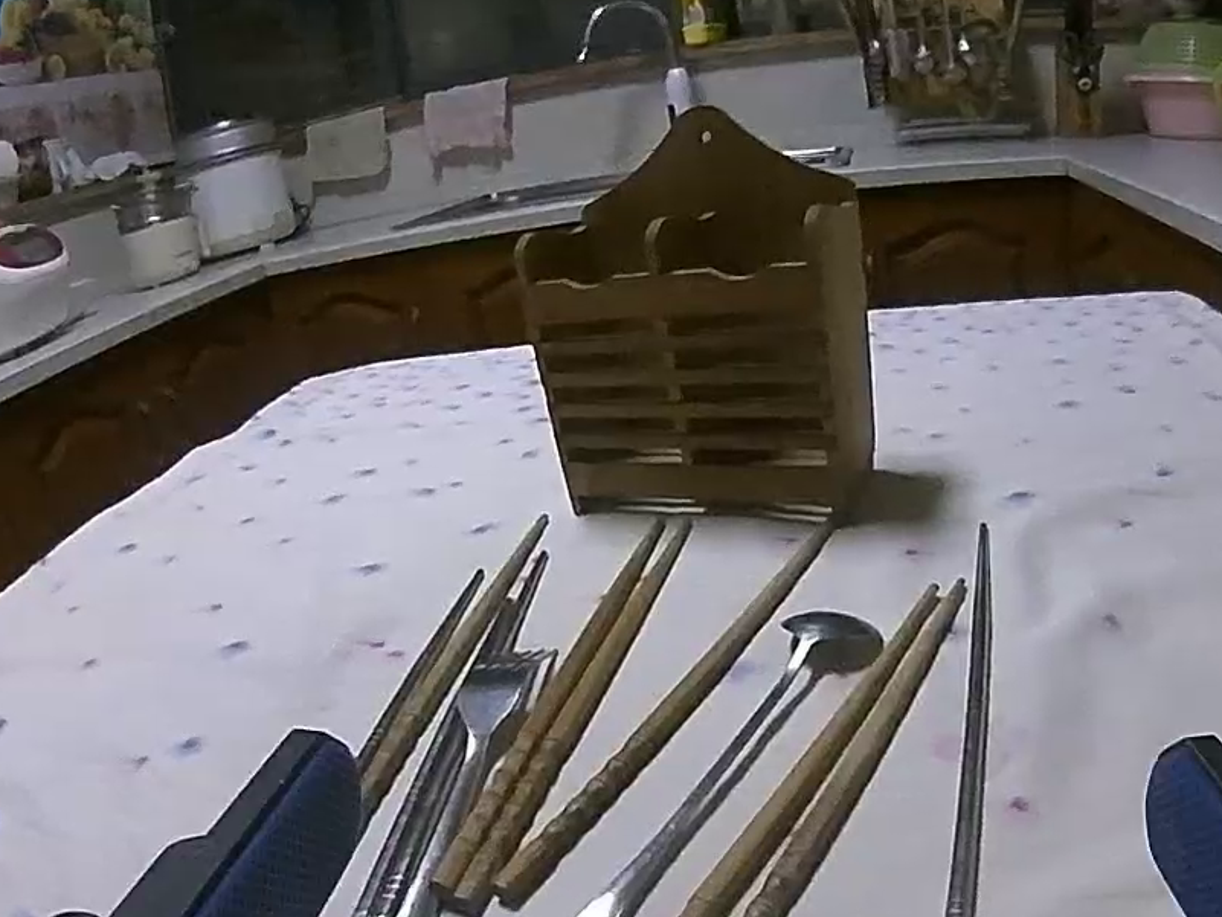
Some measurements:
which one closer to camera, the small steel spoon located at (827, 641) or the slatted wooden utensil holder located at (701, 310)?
Closer: the small steel spoon

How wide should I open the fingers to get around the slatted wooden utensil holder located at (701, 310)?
Best guess: 153 millimetres.

